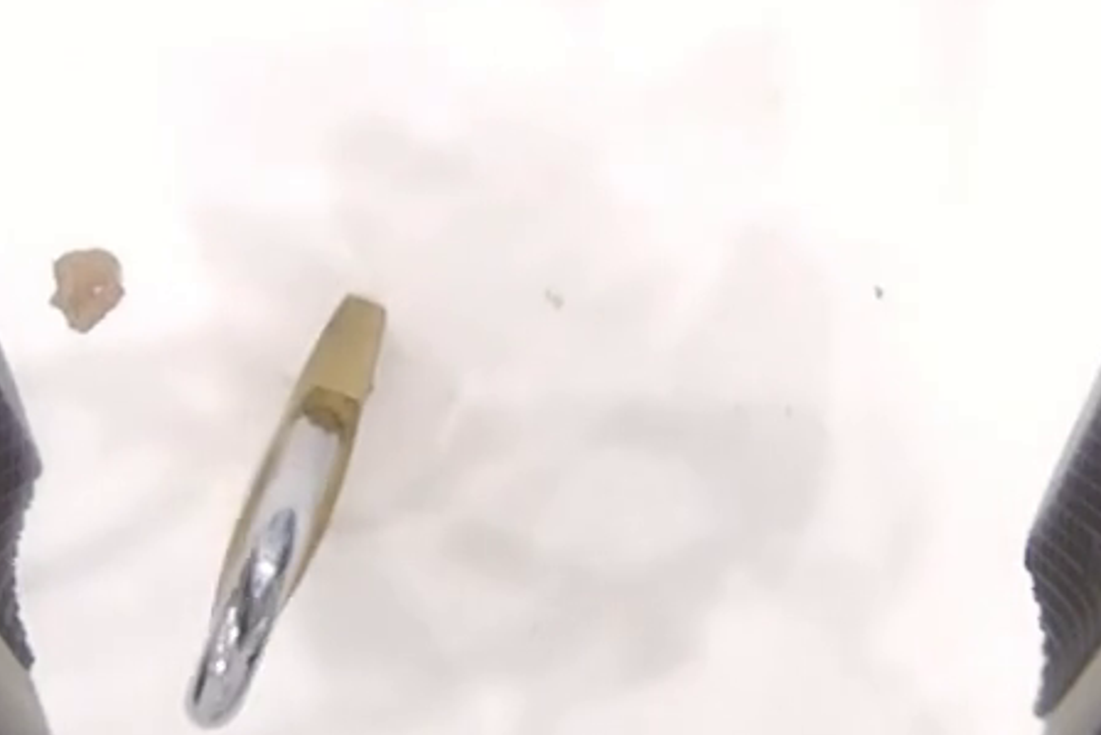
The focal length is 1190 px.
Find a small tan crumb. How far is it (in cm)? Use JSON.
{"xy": [89, 288], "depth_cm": 18.8}
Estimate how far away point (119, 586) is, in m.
0.205
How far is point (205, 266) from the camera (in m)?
0.188
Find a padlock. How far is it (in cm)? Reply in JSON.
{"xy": [283, 505], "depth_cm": 14.5}
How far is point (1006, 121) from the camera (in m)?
0.183
